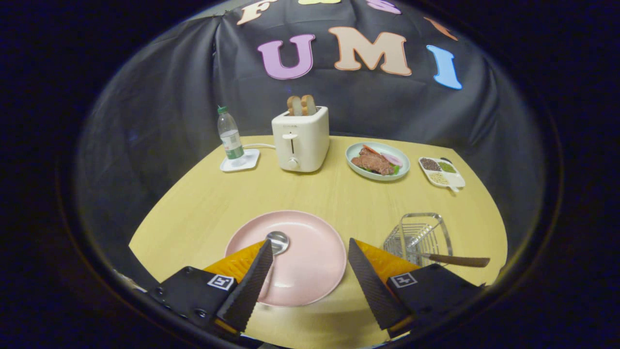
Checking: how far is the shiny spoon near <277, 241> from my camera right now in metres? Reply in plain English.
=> Around 0.260 meters.
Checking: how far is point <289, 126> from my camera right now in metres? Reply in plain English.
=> Around 0.354 meters.
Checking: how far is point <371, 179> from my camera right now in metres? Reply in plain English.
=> Around 0.407 meters.
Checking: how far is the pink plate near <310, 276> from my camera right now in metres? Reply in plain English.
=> Around 0.211 meters.
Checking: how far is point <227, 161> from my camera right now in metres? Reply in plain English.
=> Around 0.533 meters.
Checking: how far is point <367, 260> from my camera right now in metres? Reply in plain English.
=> Around 0.100 meters.
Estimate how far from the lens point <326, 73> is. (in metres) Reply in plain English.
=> Roughly 0.528 meters.
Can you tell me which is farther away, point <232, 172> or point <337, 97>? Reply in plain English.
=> The farther one is point <337, 97>.
